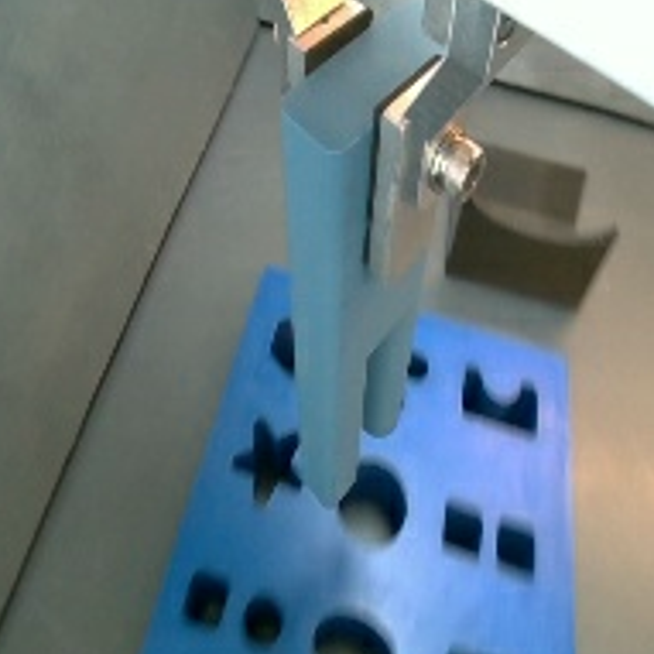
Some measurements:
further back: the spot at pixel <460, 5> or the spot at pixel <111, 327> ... The spot at pixel <111, 327>.
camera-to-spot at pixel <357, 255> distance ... 5.6 in.
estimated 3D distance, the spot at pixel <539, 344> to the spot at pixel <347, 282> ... 14.0 in.
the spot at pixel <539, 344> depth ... 17.8 in.
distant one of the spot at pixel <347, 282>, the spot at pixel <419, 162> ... The spot at pixel <347, 282>.
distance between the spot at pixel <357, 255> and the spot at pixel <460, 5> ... 2.1 in.
